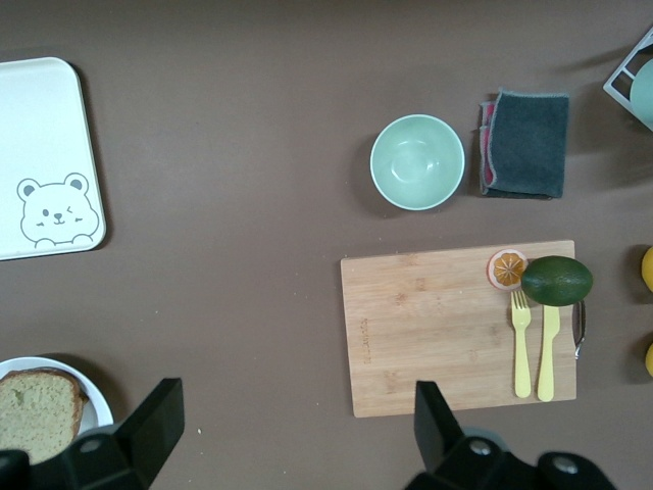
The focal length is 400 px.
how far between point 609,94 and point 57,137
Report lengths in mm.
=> 769 mm
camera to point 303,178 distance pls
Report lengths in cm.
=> 55.8 cm
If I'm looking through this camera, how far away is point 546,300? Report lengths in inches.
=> 20.0 in
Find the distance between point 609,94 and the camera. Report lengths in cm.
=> 53.6 cm
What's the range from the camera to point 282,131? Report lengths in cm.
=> 55.1 cm
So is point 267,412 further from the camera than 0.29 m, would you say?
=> yes
